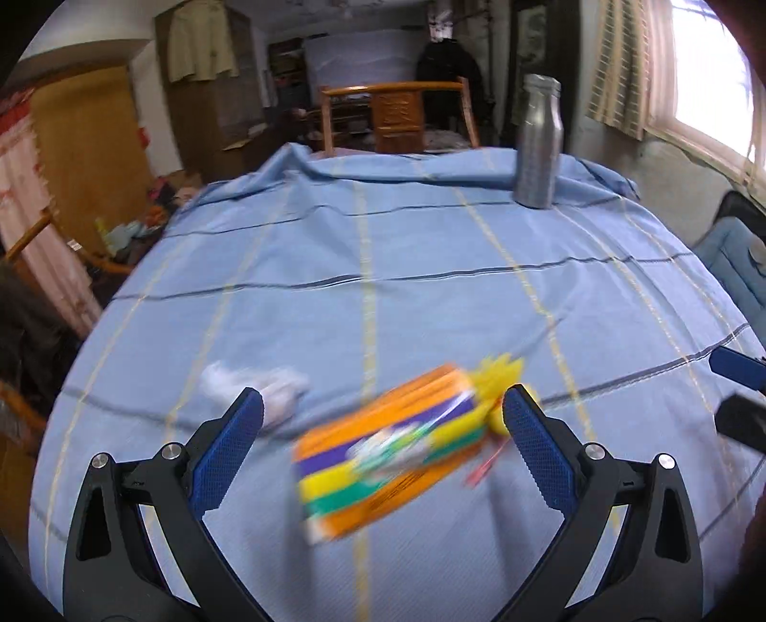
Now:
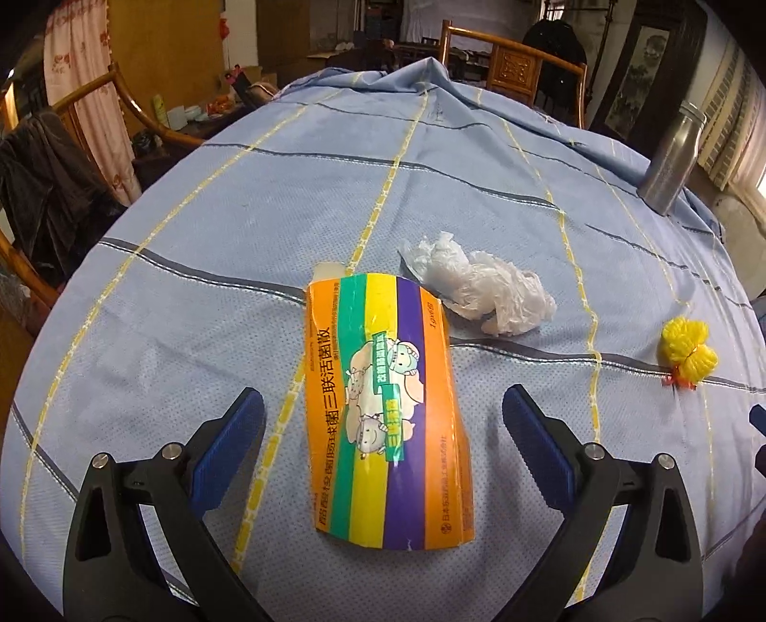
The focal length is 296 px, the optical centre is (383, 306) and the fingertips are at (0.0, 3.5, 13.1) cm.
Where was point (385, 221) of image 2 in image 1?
[213, 350]
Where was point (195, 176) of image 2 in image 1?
[110, 331]
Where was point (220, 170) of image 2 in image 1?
[124, 323]
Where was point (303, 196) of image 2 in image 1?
[170, 338]
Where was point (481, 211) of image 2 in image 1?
[287, 313]
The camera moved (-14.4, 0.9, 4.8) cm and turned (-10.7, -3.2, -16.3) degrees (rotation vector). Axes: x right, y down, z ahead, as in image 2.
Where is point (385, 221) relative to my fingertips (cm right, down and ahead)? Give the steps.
Match in image 1: (213, 350)
Lens distortion: too large to triangulate
Depth ≈ 19.6 cm
Right of the camera ≈ 0.1 cm
Down from the camera ≈ -5.8 cm
Offset = (right, down, depth) - fingertips = (0.1, -5.8, 19.6) - (0.0, 3.5, 13.1) = (0.1, -9.3, 6.5) cm
Between the fingers? no
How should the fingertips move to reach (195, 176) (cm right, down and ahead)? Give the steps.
Match in image 1: (110, 331)
Lens distortion: too large to triangulate
Depth ≈ 21.9 cm
Right of the camera ≈ -17.8 cm
Down from the camera ≈ -12.3 cm
Offset = (right, down, depth) - fingertips = (-17.8, -12.3, 21.9) - (0.0, 3.5, 13.1) = (-17.8, -15.8, 8.8) cm
Between the fingers? no
